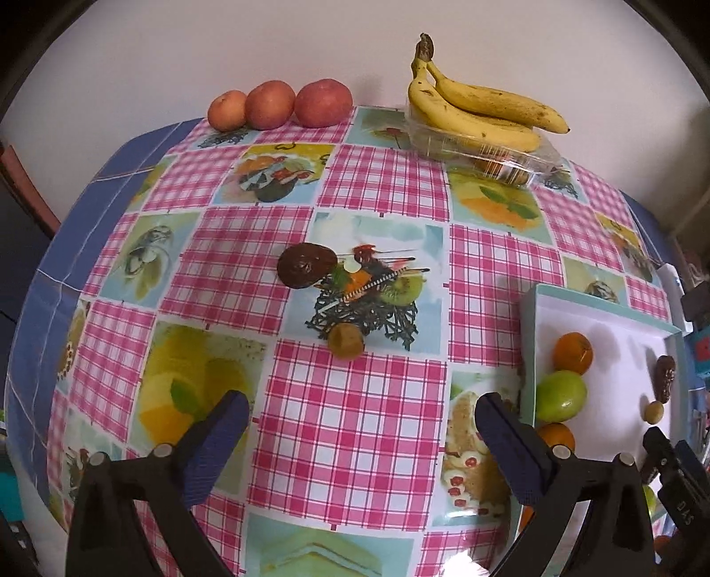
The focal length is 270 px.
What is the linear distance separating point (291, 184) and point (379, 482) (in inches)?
10.92

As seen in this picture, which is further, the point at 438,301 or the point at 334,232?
the point at 334,232

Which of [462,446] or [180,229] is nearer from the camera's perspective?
[462,446]

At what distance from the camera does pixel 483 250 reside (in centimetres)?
22.2

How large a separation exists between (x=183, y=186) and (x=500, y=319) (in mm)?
382

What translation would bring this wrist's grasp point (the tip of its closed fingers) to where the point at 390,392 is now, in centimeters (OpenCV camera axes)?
(2.1, 2.0, 5.0)

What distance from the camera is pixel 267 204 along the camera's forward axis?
24.5 cm

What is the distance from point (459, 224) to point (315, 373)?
182mm

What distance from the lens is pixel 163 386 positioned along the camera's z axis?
17.5 centimetres

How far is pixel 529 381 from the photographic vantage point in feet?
0.521

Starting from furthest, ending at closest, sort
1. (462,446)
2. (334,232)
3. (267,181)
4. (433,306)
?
(267,181), (334,232), (433,306), (462,446)

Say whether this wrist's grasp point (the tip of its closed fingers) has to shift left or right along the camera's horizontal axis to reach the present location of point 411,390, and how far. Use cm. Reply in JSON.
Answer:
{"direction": "right", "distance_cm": 3.6}

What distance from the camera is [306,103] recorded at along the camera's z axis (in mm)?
276

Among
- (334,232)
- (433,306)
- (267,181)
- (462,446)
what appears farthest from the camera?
(267,181)

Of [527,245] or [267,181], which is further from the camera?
[267,181]

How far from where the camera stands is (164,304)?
0.205 m

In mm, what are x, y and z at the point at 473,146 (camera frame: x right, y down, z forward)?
(118, -172, 226)

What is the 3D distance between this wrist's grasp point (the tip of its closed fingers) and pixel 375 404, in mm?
55

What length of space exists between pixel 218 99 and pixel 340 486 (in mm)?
505

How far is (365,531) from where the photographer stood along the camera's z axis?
5.48 inches

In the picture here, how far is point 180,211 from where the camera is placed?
0.819 ft

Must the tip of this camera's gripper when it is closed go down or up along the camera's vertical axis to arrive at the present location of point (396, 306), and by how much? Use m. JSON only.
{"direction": "up", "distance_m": 0.039}

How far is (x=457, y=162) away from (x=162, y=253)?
1.099 ft

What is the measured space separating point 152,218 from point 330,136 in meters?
0.253

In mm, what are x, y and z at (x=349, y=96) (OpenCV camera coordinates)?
(-14, -294, 288)

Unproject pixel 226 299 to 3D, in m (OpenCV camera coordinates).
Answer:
(-0.110, -0.010, 0.207)

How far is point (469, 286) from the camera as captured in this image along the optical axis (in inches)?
8.37
